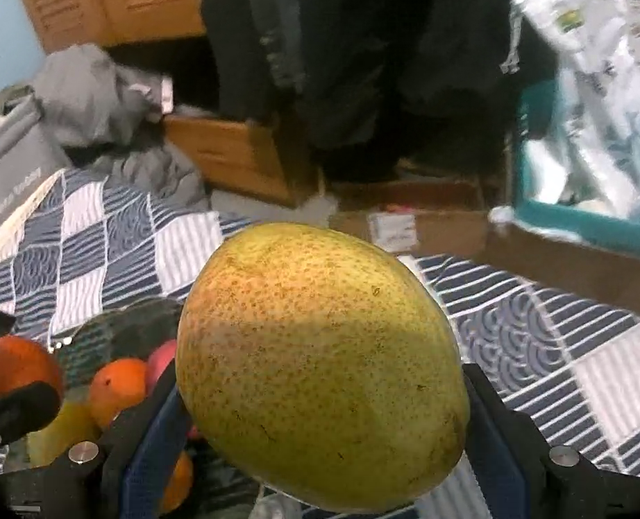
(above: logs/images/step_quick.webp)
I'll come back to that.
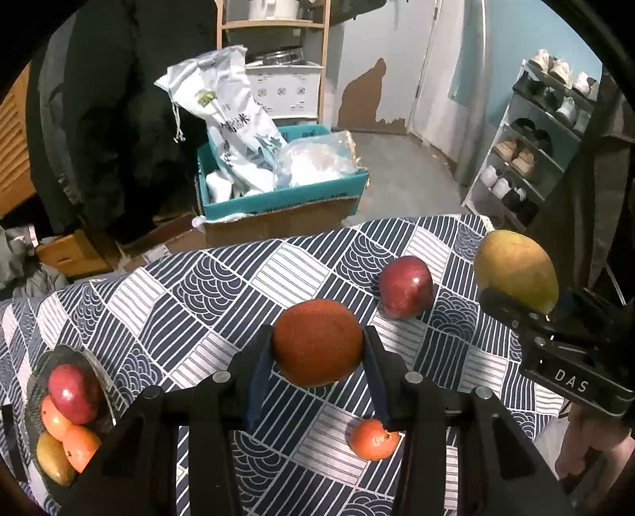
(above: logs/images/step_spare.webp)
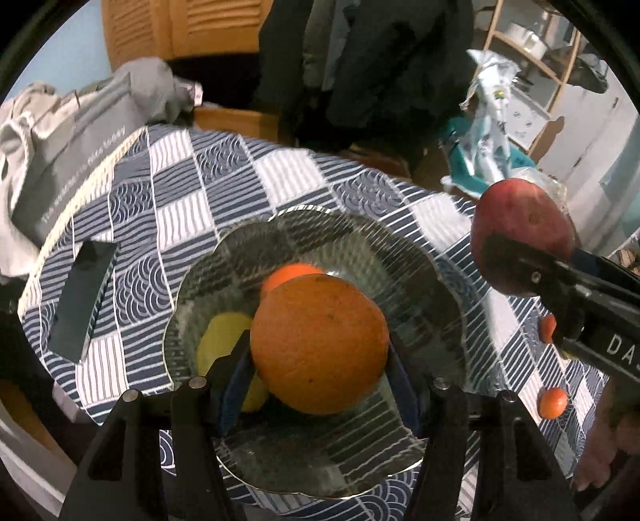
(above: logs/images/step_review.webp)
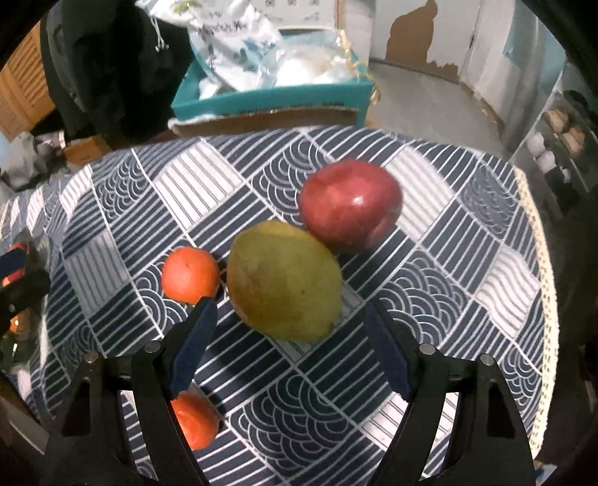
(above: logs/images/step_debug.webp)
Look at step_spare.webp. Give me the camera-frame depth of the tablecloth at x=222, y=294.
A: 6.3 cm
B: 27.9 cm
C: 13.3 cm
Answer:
B
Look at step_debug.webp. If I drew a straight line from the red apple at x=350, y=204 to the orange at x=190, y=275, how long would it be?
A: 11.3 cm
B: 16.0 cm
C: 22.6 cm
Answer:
A
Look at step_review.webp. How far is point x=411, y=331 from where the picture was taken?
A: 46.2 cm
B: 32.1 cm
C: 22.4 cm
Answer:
C
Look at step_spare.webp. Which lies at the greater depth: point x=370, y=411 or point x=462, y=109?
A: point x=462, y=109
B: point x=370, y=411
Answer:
A
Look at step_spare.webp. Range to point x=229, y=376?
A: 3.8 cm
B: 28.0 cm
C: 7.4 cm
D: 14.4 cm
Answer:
C
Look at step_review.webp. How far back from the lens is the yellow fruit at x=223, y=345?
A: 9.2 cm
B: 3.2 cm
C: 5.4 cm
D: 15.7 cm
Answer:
D
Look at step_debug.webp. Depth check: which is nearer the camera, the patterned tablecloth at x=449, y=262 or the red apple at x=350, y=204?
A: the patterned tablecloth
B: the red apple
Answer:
B
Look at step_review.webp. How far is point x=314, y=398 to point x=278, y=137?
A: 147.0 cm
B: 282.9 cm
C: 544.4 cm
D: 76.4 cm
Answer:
D
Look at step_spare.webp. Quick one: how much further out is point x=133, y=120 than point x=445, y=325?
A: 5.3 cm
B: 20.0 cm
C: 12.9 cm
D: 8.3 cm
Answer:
A
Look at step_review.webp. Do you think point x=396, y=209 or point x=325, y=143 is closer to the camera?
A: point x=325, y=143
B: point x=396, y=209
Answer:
B
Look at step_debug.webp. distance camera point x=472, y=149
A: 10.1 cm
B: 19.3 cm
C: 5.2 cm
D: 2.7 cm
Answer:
B
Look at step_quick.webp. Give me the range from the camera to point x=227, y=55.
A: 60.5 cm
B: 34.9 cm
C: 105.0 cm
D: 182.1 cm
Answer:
A
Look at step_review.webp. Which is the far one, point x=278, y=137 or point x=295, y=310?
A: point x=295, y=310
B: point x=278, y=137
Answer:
B
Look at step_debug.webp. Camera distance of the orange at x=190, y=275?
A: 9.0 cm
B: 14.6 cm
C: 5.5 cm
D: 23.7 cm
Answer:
B
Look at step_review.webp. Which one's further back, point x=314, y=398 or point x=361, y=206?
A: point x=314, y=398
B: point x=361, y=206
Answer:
B
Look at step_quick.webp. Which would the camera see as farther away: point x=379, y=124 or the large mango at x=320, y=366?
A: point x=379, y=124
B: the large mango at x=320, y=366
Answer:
A
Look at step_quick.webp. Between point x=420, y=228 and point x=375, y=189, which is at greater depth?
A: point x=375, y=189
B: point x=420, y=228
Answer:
A
